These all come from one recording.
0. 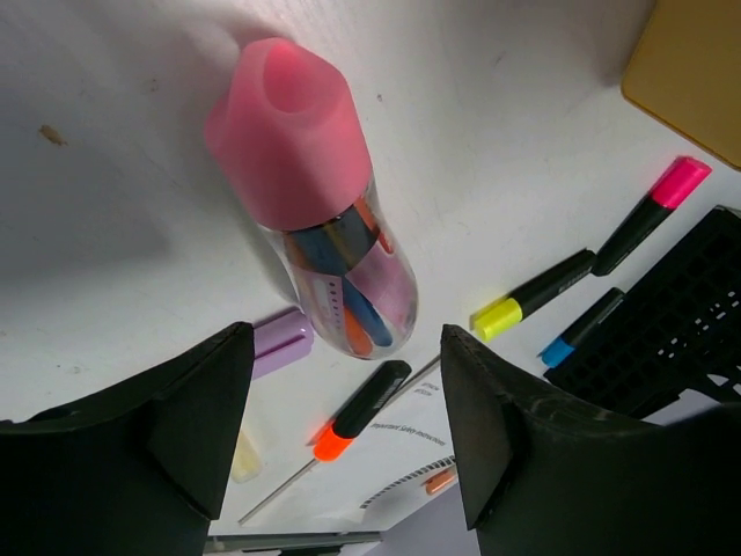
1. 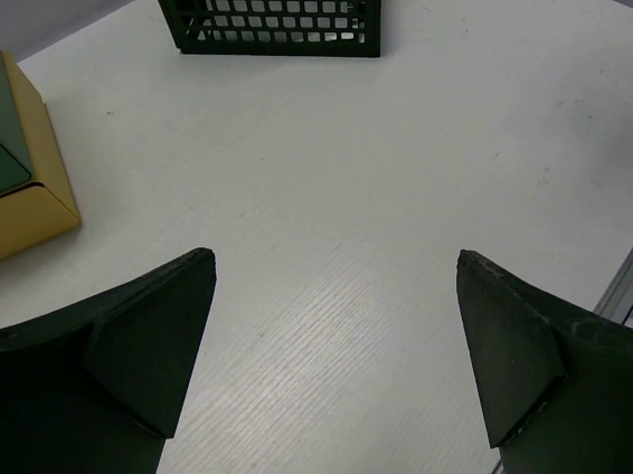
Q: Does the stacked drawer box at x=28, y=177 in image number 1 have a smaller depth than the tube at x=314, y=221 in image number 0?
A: no
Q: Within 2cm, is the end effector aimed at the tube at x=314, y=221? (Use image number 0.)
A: no
